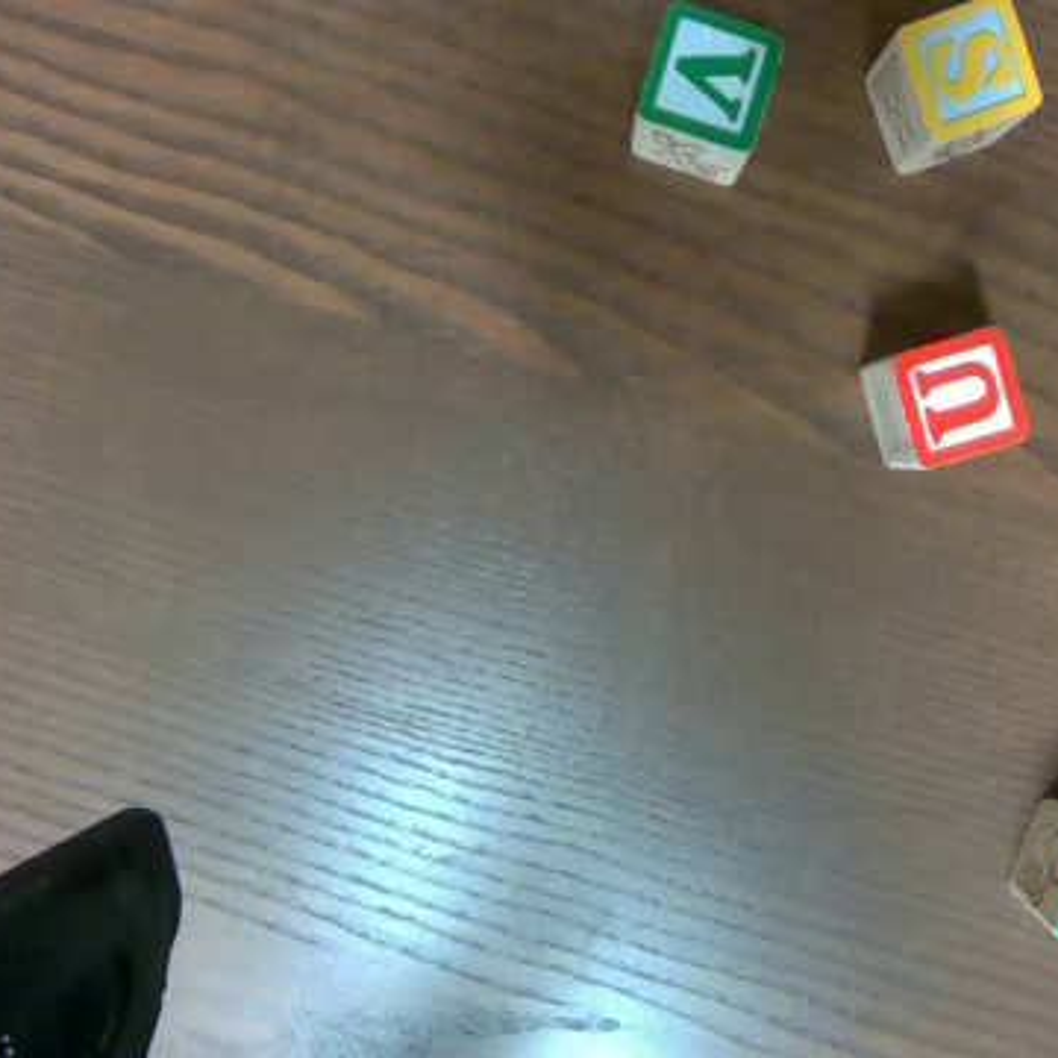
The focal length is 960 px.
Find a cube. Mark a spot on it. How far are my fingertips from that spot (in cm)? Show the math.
Where the fingertips would meet: pixel (618, 869), depth ≈ 9.5 cm
Cube: pixel (715, 57), depth ≈ 23.2 cm
Ahead = object depth - fingertip depth = 23.2 - 9.5 = 13.7 cm
Right of the fingertips ≈ 2.2 cm
Down from the fingertips ≈ -14.9 cm
Straight-line distance = sqrt(ahead^2 + right^2 + down^2) = sqrt(13.7^2 + 2.2^2 + (-14.9)^2) = 20.4 cm
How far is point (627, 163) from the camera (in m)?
0.26
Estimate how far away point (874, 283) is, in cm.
26.8
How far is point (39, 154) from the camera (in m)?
0.26
